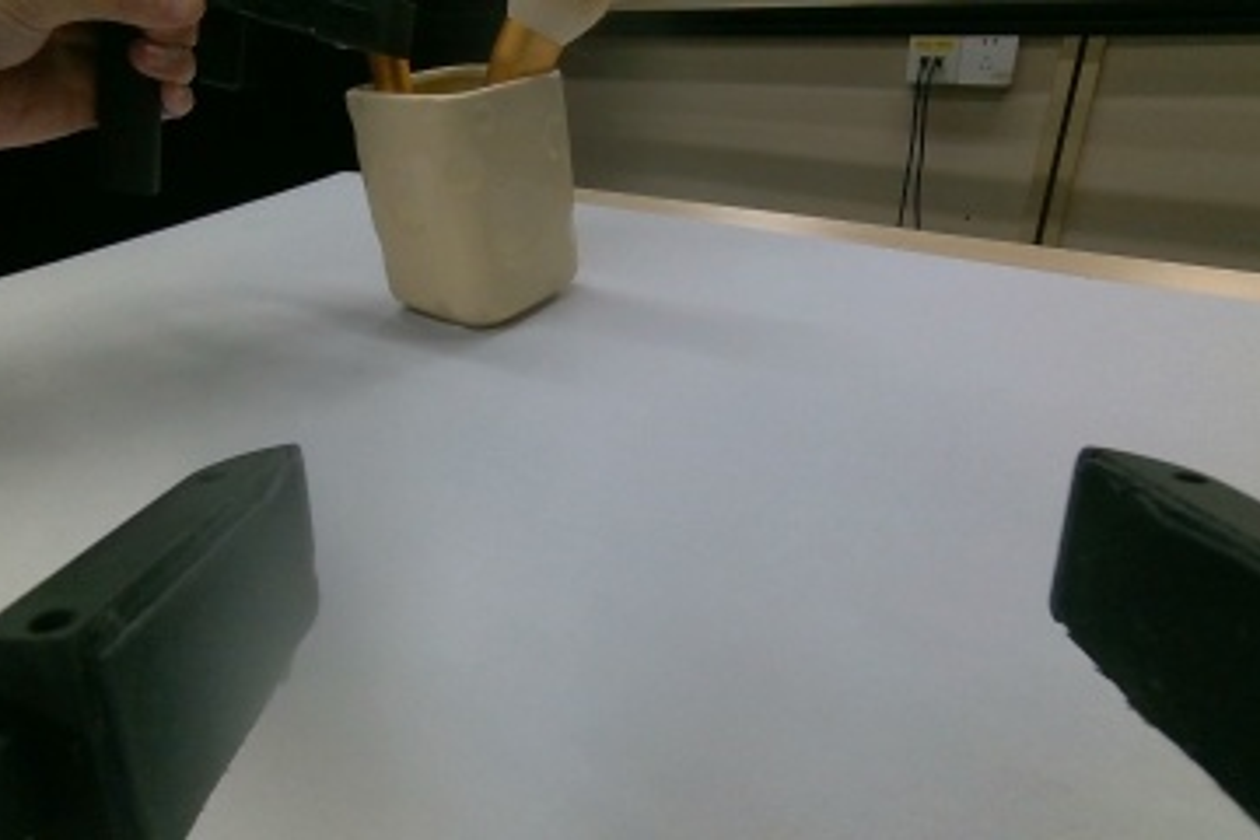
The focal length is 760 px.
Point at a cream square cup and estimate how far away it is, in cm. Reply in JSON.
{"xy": [460, 141], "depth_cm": 31.9}
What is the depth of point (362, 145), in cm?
34.7
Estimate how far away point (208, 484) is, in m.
0.08
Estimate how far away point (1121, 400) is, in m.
0.28
